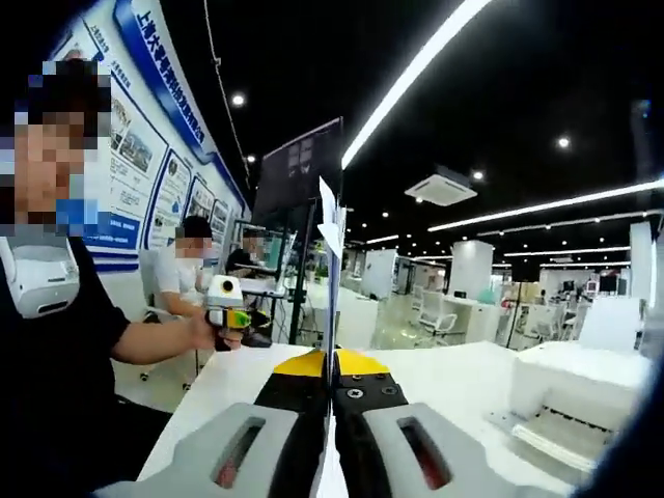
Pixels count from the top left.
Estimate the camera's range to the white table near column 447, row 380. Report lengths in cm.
Estimated at 47.8 cm.

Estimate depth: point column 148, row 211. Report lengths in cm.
Roughly 144.9 cm from the viewpoint.

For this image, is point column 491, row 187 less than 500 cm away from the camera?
yes

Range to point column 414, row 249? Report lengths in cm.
It's roughly 514.7 cm from the lens.

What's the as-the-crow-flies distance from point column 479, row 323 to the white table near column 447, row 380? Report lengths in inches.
Looks like 124.6 in.

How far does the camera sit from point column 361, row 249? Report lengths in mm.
The camera is 5301 mm from point column 361, row 249.

